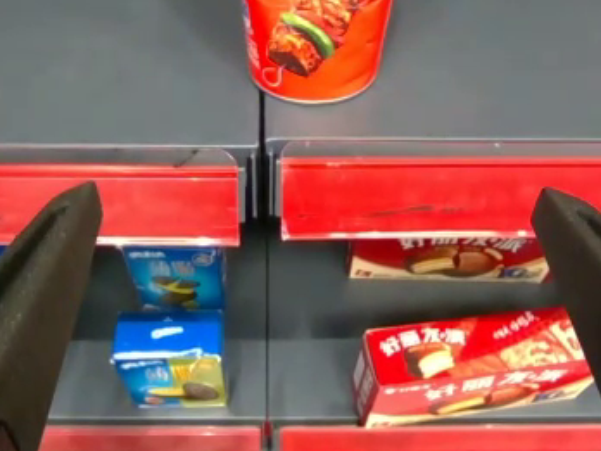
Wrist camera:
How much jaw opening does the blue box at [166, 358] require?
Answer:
8.8cm, roughly.
